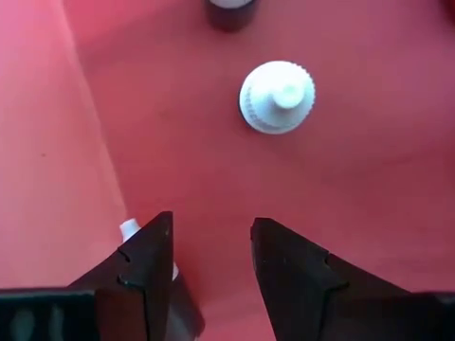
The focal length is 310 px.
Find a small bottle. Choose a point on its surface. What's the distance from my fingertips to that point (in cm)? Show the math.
Where the fingertips would meet: at (215, 227), depth ≈ 11.0 cm
Small bottle: at (234, 18), depth ≈ 10.4 cm
Ahead = object depth - fingertip depth = 10.4 - 11.0 = -0.6 cm
Right of the fingertips ≈ 0.6 cm
Down from the fingertips ≈ -7.2 cm
Straight-line distance = √(ahead² + right² + down²) = √((-0.6)² + 0.6² + (-7.2)²) = 7.2 cm
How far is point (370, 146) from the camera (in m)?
0.106
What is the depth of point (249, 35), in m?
0.104
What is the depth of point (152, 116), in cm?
11.3
